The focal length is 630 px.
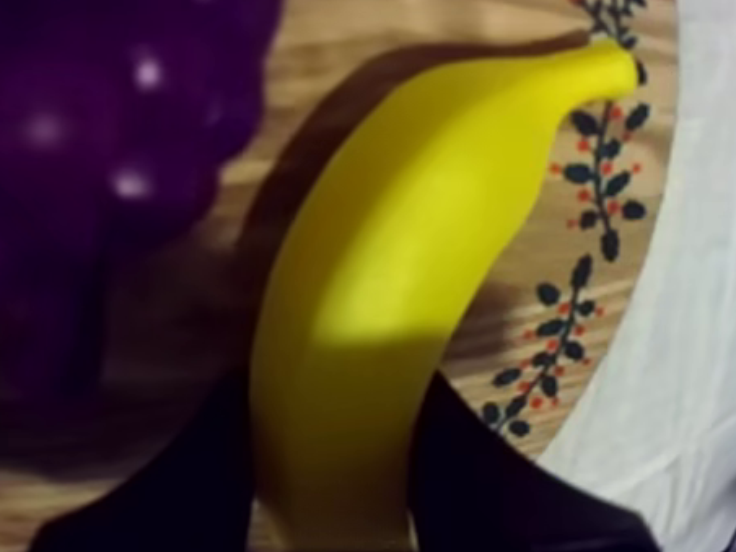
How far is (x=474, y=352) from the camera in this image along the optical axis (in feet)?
0.475

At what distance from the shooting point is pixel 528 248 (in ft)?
0.451

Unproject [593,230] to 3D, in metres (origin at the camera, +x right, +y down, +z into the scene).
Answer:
(0.053, -0.011, 0.142)

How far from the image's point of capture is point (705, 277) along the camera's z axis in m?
0.199

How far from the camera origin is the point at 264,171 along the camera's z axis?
109 mm

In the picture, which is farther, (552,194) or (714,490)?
(714,490)

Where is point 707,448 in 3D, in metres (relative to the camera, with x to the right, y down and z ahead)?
(0.156, 0.078, 0.250)

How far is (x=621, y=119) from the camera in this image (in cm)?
13.1

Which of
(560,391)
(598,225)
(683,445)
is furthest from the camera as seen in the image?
(683,445)

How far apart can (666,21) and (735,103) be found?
71mm

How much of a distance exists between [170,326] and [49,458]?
4.1 centimetres

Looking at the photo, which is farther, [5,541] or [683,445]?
[683,445]

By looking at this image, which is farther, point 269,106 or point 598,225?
point 598,225

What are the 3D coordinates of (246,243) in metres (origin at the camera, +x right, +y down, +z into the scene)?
(-0.022, -0.006, 0.113)

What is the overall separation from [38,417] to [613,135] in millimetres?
136

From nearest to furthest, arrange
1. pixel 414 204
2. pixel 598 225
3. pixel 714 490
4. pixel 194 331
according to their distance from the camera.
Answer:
pixel 414 204, pixel 194 331, pixel 598 225, pixel 714 490

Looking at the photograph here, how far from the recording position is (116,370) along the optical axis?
11.3 cm

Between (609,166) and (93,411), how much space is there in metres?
0.123

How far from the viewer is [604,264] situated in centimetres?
14.8

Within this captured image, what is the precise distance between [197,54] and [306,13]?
0.079 feet

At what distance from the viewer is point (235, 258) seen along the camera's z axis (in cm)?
11.4

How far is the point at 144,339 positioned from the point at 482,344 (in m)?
0.076

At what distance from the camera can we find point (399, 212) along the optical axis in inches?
3.49
